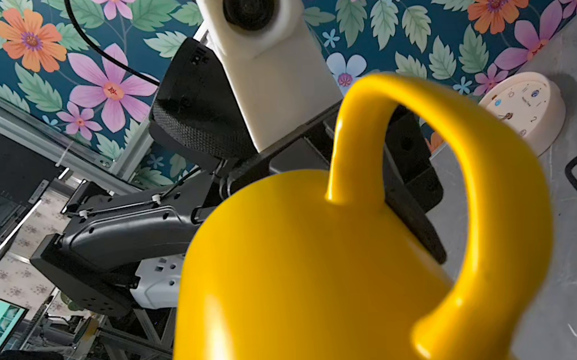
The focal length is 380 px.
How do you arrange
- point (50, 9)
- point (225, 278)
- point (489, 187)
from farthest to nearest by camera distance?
1. point (50, 9)
2. point (225, 278)
3. point (489, 187)

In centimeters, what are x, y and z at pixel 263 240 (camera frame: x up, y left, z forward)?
(-1.4, 0.5, 9.4)

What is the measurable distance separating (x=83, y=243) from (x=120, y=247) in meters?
0.036

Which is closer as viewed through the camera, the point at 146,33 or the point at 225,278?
the point at 225,278

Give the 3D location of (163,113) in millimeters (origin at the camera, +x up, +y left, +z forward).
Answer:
(37, 70, 244)

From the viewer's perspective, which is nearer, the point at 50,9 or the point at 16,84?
the point at 50,9

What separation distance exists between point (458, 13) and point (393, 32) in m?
0.106

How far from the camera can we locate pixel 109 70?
2.208 ft

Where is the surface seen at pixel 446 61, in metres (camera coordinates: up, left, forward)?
(0.190, -0.273, 0.616)

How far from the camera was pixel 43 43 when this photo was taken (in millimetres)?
660

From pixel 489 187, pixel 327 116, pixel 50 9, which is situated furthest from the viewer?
pixel 50 9

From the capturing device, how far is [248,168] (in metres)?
0.180

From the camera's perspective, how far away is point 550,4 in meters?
0.552

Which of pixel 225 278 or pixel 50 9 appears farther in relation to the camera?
pixel 50 9

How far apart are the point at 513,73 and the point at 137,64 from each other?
0.630 m

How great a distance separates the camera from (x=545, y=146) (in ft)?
1.394

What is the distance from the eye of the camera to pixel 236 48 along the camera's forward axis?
0.160 metres

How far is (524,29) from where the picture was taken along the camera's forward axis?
0.576 metres

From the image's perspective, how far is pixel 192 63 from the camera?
0.244 metres

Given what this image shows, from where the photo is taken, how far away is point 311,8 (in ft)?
1.951

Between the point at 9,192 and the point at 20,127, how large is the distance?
21.5 centimetres

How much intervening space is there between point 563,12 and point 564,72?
17.0 cm

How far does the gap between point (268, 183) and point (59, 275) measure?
14.57 inches
